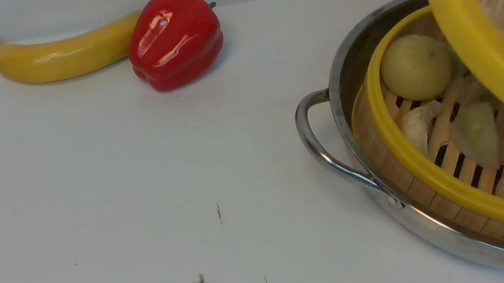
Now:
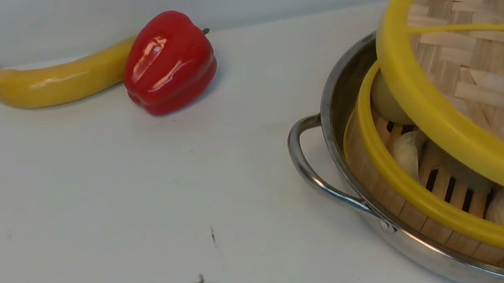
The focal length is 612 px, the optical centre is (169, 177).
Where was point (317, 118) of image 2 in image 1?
[326, 93]
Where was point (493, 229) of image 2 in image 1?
[502, 205]
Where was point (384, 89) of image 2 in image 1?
[396, 60]
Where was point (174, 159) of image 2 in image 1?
[180, 135]
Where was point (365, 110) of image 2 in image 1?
[374, 84]
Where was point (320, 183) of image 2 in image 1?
[328, 158]
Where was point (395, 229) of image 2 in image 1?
[403, 205]
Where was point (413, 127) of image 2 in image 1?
[421, 101]
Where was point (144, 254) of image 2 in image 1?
[149, 230]
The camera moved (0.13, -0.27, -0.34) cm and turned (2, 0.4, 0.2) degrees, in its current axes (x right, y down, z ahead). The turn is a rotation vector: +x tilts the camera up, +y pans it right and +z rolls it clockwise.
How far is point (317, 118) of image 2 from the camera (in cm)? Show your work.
Match in image 1: (326, 93)
Lens distortion: small
Corrected for the turn = (326, 93) rotated by (-2, -0.4, -0.2) degrees = (321, 114)
Parallax in x = 321 − 317 = 4 px, too small to triangulate
Estimated depth ≈ 48.0 cm
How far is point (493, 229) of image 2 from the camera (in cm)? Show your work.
Match in image 1: (502, 205)
Lens distortion: small
Corrected for the turn = (502, 205) rotated by (-2, -0.4, -0.2) degrees = (497, 225)
Parallax in x = 497 − 493 = 4 px, too small to triangulate
Estimated depth ≈ 39.2 cm
